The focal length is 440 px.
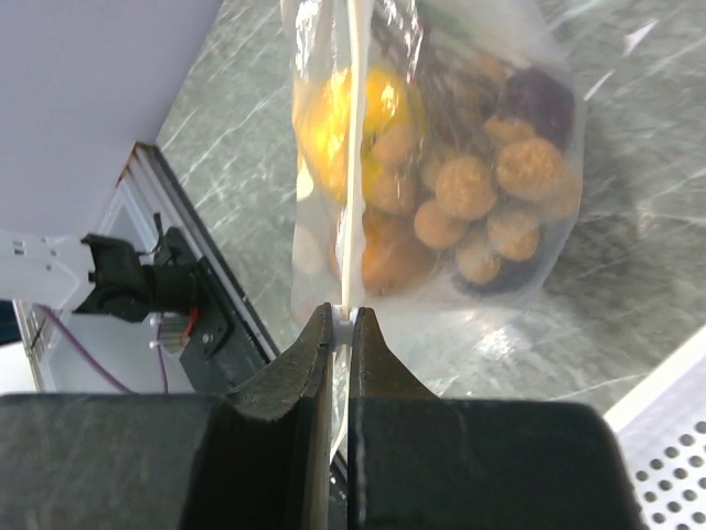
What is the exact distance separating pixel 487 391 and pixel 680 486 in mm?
129

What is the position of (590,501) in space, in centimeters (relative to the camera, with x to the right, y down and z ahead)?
(1.6, 1.6, 2.9)

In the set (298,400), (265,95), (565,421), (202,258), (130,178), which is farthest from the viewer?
(130,178)

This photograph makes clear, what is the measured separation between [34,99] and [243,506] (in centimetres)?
73.7

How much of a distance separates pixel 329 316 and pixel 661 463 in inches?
10.31

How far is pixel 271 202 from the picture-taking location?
510 mm

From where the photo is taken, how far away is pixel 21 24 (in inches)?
20.78

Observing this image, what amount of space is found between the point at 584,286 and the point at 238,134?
0.445 m

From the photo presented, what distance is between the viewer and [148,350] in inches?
25.48

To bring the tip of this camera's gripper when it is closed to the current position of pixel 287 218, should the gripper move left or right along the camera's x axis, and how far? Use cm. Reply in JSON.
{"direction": "left", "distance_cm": 7.8}

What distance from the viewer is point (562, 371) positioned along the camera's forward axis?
31.0cm

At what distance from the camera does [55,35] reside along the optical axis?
553 mm

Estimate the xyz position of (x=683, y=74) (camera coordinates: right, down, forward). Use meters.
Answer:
(0.210, -0.123, 0.280)

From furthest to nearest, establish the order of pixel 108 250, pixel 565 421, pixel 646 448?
pixel 108 250, pixel 646 448, pixel 565 421

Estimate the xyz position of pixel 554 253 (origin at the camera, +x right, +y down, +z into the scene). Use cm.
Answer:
(13.6, -0.7, 30.4)

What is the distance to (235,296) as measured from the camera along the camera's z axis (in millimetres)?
538

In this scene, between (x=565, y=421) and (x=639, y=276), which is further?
(x=639, y=276)

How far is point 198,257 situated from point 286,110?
0.757ft

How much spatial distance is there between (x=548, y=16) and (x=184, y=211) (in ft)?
1.658

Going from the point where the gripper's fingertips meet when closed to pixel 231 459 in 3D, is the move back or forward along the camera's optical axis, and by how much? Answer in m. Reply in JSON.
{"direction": "back", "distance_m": 0.106}

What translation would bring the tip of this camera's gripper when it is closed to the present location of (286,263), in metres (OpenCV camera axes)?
(-0.079, -0.018, 0.339)

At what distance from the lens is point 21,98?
57.9 cm

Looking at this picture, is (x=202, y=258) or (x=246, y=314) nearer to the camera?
(x=246, y=314)

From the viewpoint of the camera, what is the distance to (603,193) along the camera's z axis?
30.2 centimetres

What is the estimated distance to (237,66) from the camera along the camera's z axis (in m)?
0.572

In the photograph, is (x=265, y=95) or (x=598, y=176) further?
(x=265, y=95)

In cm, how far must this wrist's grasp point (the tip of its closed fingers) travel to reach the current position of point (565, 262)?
22.6
